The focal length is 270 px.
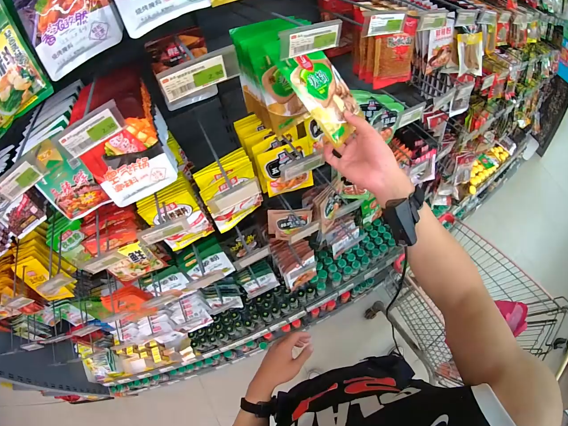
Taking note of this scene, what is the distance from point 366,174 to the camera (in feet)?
1.301

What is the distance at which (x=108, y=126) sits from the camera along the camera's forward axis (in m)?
0.274

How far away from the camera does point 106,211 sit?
1.714ft

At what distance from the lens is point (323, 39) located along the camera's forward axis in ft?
1.066

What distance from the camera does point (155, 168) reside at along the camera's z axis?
411mm

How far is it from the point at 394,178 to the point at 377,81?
0.313m

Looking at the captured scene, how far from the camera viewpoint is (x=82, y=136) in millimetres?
262

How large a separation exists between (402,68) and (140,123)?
57.0 centimetres

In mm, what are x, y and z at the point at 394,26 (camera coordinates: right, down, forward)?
(195, -304, 350)

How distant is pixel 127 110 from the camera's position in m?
0.327

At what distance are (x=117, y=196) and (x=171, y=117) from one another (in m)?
0.299

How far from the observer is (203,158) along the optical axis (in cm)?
75.8

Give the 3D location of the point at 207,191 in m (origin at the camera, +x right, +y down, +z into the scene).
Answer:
(-0.154, -0.043, 0.531)

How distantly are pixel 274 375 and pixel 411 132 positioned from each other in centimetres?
87.0

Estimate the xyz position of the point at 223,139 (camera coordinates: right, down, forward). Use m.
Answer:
(-0.180, -0.220, 0.789)

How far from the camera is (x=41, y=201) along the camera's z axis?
16.69 inches
